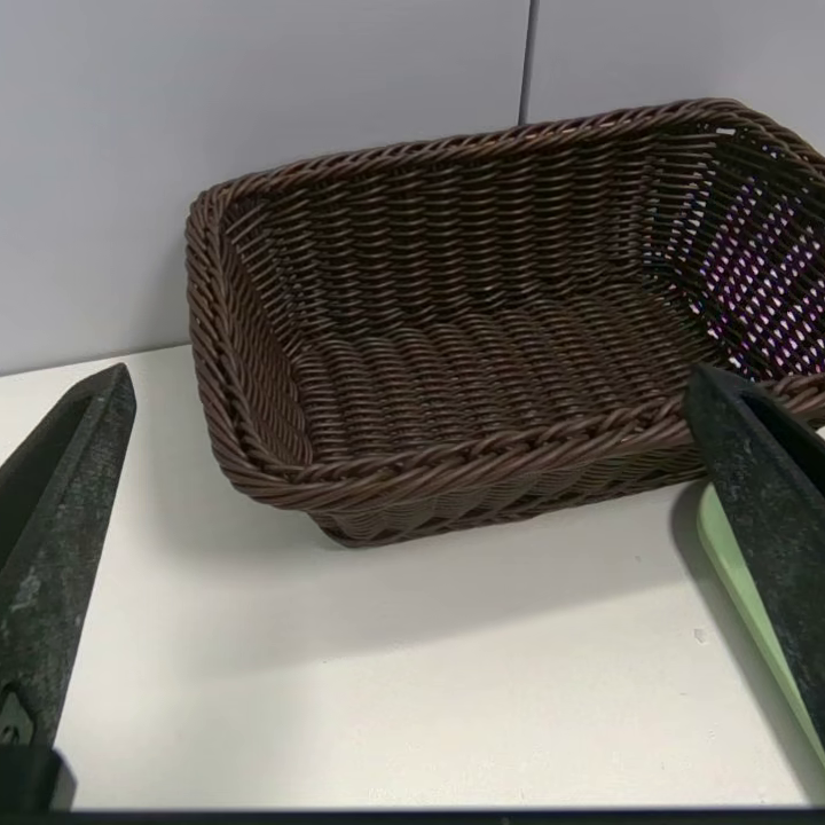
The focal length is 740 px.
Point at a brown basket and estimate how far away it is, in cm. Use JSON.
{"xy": [464, 293], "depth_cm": 42.0}
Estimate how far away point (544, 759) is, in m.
0.278
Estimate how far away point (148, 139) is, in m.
0.352
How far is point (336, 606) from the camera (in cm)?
32.6
